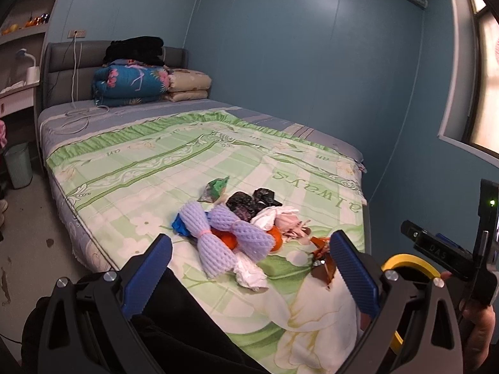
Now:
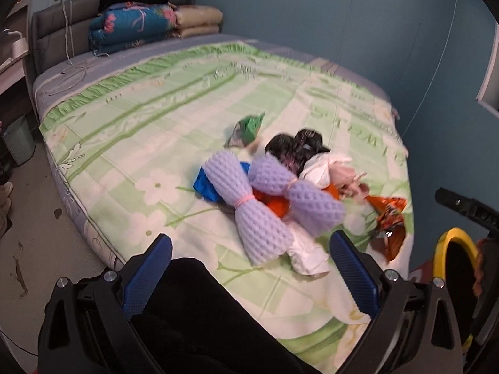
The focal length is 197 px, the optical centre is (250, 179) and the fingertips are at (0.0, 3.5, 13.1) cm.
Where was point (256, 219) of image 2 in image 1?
[210, 245]
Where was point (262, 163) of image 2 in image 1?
[216, 209]
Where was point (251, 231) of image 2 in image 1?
[206, 253]
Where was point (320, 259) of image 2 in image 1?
[259, 277]
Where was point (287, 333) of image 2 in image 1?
[232, 329]
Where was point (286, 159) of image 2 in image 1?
[240, 210]
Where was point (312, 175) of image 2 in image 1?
[259, 222]
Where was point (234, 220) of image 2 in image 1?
[197, 247]
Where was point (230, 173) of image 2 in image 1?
[196, 215]
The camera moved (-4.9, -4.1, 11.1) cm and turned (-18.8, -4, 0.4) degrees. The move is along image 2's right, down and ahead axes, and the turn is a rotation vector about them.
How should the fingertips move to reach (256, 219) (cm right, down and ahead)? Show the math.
In image 1: (210, 245)
Lens distortion: too large to triangulate
Depth by eye ≈ 21.5 cm
Right of the camera = (x - centre x) * depth / focal length = (256 - 250) * 21.5 / 197 = 0.7 cm
Down from the camera = (y - centre y) * depth / focal length = (219 - 179) * 21.5 / 197 = 4.4 cm
From the fingertips = (right, down, depth) - fingertips = (0.7, 4.4, 21.5) - (0.0, 3.5, 13.1) = (0.7, 0.9, 8.4) cm
If I closed now, would that point be between the fingertips? no
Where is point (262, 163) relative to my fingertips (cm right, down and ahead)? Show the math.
In image 1: (216, 209)
Lens distortion: small
Without the rotation = (216, 209) rotated by (18.8, 4, -0.4) degrees = (230, 144)
Shift in x = 230 - 262 = -32 px
Pixels from centre = 230 - 250 = -20 px
Depth = (focal length * move right - pixels from centre * move ahead) / shift = (197 * (-4.9) - (-20) * 11.1) / (-32) = (-965.3 - (-222)) / (-32) = -743.3 / (-32) = 23.2 cm
Right of the camera = (x - centre x) * depth / focal length = (262 - 250) * 23.2 / 197 = 1.4 cm
Down from the camera = (y - centre y) * depth / focal length = (163 - 179) * 23.2 / 197 = -1.9 cm
From the fingertips = (right, down, depth) - fingertips = (1.4, -1.9, 23.2) - (0.0, 3.5, 13.1) = (1.4, -5.4, 10.1) cm
If I closed now, would that point be between the fingertips? no
